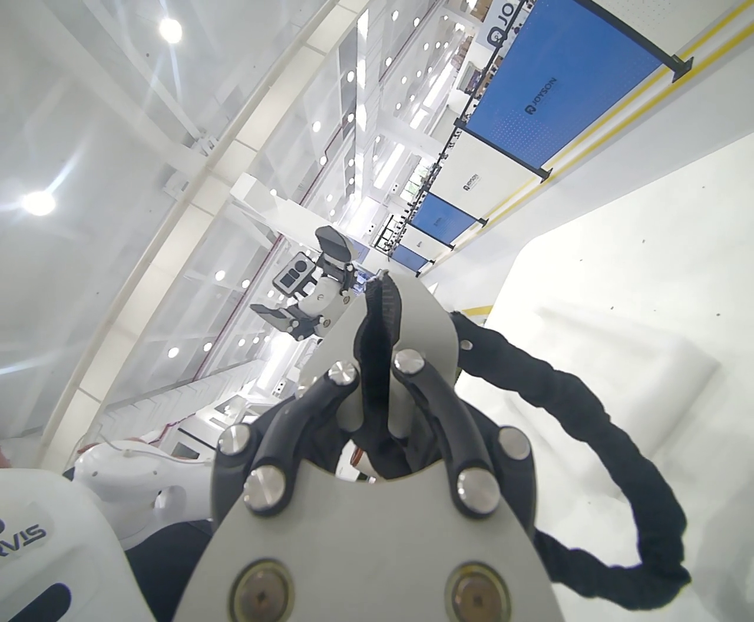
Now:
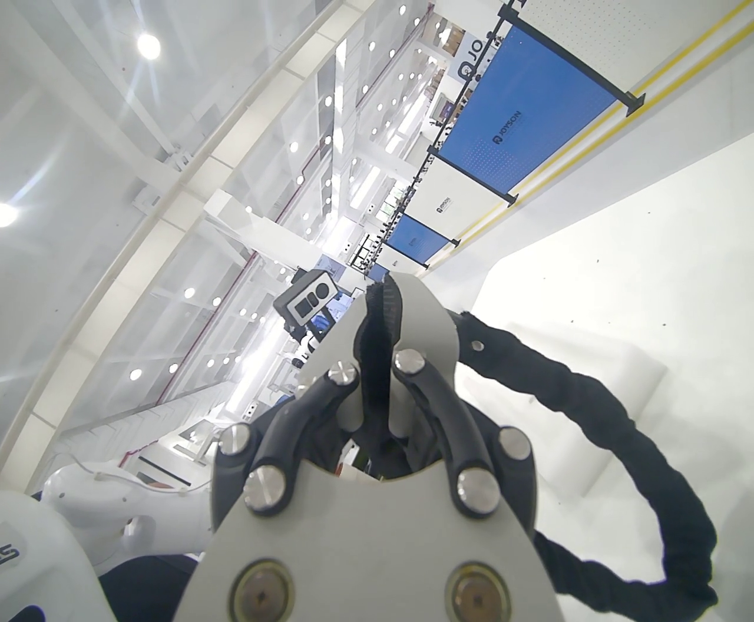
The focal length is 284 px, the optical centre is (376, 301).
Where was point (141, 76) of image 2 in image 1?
[164, 60]
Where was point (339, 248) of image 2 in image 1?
[363, 229]
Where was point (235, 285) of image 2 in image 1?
[263, 267]
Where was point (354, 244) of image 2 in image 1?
[378, 225]
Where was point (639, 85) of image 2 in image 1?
[687, 47]
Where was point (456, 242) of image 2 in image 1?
[483, 222]
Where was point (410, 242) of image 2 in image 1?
[435, 222]
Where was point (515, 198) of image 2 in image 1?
[548, 172]
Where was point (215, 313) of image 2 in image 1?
[245, 295]
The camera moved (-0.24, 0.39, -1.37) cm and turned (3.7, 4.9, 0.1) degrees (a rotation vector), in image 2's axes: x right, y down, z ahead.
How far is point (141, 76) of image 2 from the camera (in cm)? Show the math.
In image 1: (164, 60)
Lens distortion: too large to triangulate
Depth ≈ 290.6 cm
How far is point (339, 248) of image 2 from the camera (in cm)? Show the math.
In image 1: (363, 229)
Lens distortion: small
Corrected for the turn = (363, 229) rotated by (-3.7, -4.9, -0.1) degrees = (339, 248)
Shift in x = 339 − 339 = 0 px, too small to triangulate
Depth ≈ 706.1 cm
